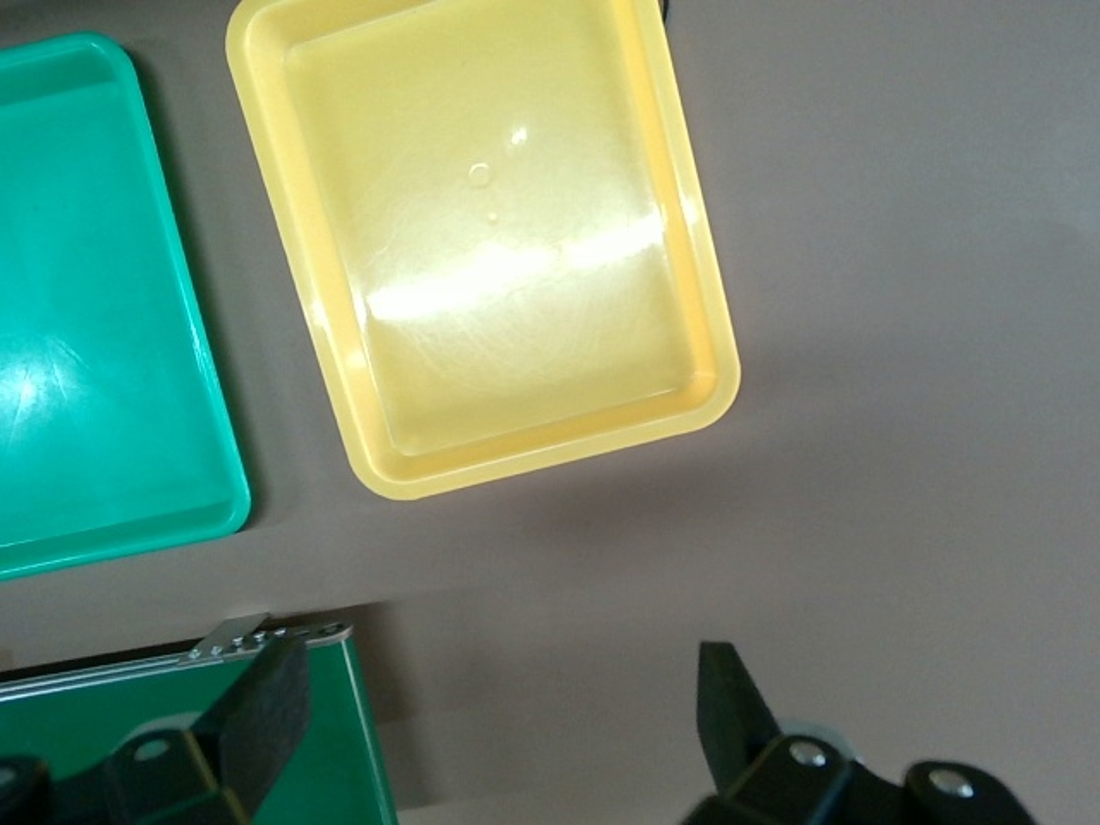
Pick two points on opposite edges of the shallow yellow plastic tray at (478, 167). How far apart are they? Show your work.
Physical span ≈ 26.3 cm
Edge pixels: (290, 258), (694, 166)
Span in pixels = √((694 − 290)² + (258 − 166)²) = 414 px
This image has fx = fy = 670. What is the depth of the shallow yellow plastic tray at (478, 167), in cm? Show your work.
Distance = focal length × physical span / span in pixels = 670 × 26.3 / 414 = 42.6 cm
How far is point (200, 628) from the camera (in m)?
0.497
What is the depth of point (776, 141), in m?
0.433
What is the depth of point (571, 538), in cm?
47.7
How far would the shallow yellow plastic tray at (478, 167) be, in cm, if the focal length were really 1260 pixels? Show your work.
Distance = focal length × physical span / span in pixels = 1260 × 26.3 / 414 = 80.0 cm
